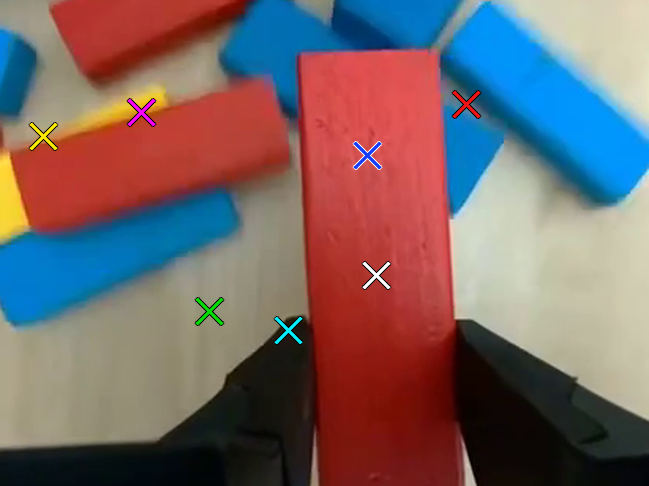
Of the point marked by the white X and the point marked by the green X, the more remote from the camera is the point marked by the green X.
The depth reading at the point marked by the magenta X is 154 mm.
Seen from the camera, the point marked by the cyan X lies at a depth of 98 mm.
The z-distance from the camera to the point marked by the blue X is 95 mm.
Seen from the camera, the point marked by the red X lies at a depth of 171 mm.
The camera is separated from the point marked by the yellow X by 168 mm.
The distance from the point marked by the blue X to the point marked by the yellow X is 124 mm.
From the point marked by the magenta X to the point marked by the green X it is 64 mm.
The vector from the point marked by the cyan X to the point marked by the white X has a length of 20 mm.
